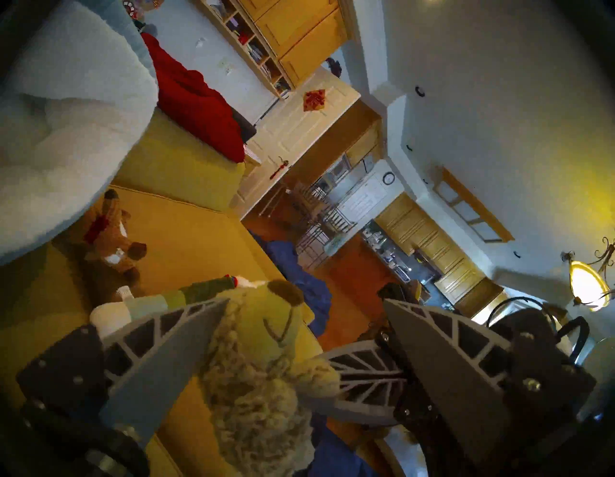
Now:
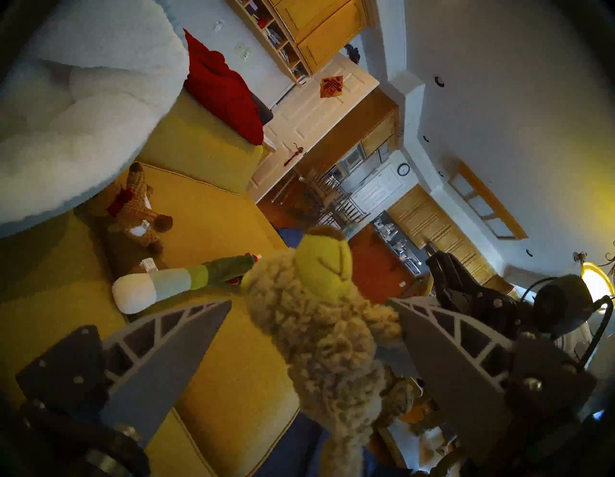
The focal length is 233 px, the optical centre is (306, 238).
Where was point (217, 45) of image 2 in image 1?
[199, 63]
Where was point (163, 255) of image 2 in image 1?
[140, 281]
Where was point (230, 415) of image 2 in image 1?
[213, 440]
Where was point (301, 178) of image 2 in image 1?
[288, 191]
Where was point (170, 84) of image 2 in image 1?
[139, 112]
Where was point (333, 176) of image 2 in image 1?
[319, 188]
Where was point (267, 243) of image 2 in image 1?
[251, 261]
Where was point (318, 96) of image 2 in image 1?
[301, 109]
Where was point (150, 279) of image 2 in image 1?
[126, 307]
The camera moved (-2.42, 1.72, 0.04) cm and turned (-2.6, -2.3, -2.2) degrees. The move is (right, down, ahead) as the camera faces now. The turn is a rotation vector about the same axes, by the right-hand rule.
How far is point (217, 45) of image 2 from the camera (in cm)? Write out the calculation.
Same point in image 1: (199, 63)
Lens distortion: too large to triangulate
Depth by eye ≈ 172.1 cm
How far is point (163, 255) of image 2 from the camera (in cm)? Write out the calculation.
Same point in image 1: (140, 281)
Lens distortion: too large to triangulate
Depth by eye ≈ 40.2 cm
